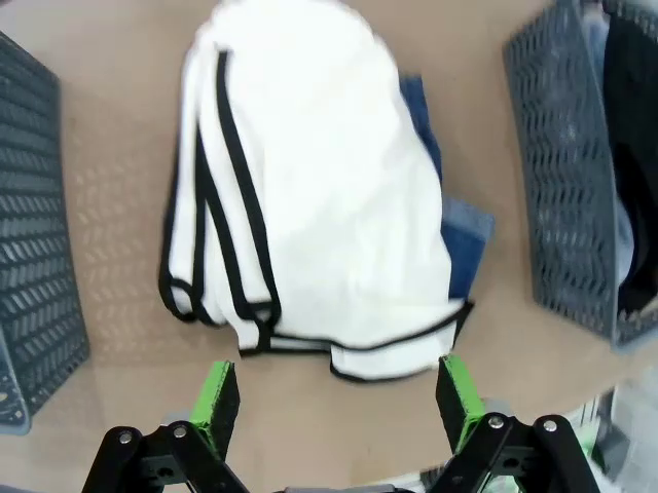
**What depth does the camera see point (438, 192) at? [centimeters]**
I'd estimate 26.5 centimeters.

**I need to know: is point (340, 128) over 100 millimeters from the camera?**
Yes.

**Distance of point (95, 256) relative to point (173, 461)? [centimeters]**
roughly 26.5 centimeters

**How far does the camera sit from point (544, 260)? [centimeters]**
About 31.7 centimeters.

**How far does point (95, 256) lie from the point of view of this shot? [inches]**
Roughly 11.3 inches from the viewpoint.

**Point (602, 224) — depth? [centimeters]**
Roughly 22.7 centimeters from the viewpoint.

